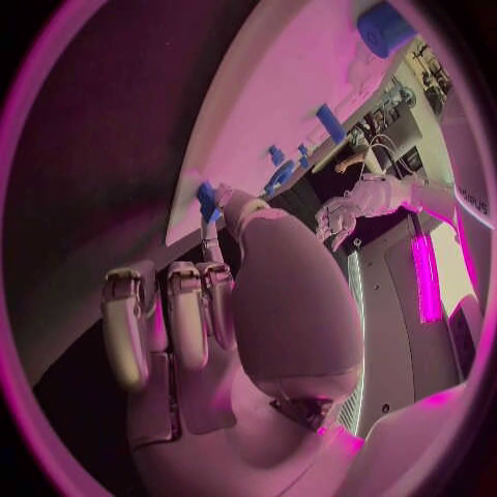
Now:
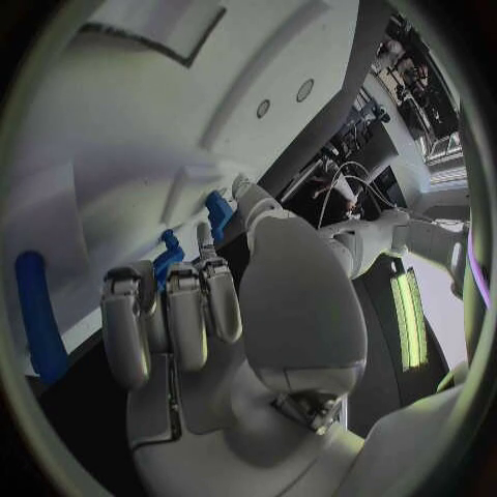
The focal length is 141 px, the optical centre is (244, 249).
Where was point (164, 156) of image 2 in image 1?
[332, 109]
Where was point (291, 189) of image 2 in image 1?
[322, 161]
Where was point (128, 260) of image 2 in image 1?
[289, 151]
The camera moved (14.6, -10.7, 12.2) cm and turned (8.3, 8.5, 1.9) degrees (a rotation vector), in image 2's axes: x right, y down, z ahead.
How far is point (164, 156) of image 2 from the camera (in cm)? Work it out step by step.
In image 1: (332, 109)
Lens distortion: too large to triangulate
Depth by eye ≈ 6.4 cm
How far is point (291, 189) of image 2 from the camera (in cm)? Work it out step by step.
In image 1: (322, 161)
Lens distortion: too large to triangulate
Depth by eye ≈ 150.2 cm
